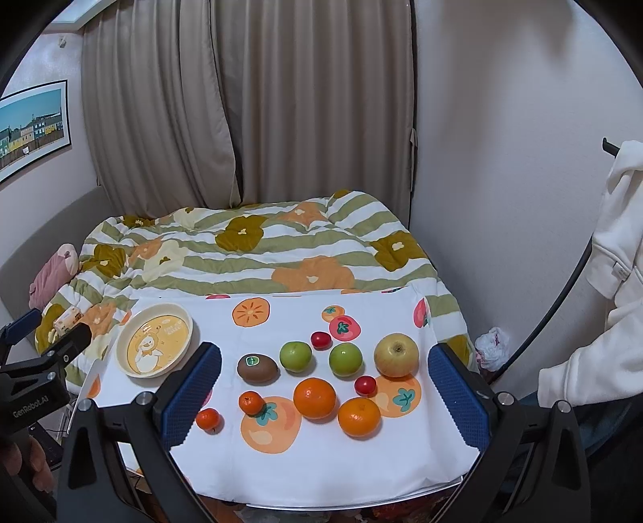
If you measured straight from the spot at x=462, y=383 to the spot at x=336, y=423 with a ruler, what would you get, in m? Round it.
0.29 m

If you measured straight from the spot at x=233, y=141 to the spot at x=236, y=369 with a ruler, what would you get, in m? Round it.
1.23 m

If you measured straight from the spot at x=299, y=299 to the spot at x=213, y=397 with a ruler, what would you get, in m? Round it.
0.27 m

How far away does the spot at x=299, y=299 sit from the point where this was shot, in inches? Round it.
21 in

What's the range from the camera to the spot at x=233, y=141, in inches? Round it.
45 in

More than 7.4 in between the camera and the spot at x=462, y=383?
No

